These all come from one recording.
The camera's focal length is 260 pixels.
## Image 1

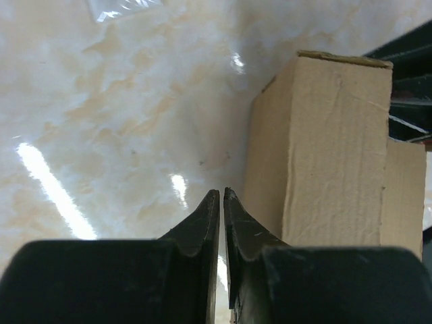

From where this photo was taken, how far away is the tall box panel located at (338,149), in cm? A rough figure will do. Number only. 13
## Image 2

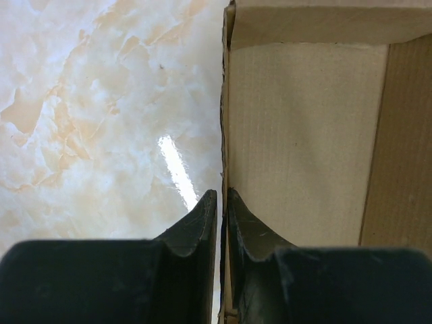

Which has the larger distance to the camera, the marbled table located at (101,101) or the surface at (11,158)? surface at (11,158)
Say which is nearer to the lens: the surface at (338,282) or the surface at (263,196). surface at (338,282)
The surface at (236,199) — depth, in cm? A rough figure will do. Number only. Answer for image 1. 13
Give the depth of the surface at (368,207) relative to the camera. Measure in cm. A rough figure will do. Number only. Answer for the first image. 13
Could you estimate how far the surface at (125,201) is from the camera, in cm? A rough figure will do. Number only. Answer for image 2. 20
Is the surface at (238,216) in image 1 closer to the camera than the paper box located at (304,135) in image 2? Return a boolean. true
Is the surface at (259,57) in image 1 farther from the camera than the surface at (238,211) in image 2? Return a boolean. true
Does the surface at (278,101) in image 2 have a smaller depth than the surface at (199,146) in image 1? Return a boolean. true
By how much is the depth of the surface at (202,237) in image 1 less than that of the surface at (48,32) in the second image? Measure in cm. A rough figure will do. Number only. 10
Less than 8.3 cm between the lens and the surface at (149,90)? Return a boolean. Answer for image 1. false
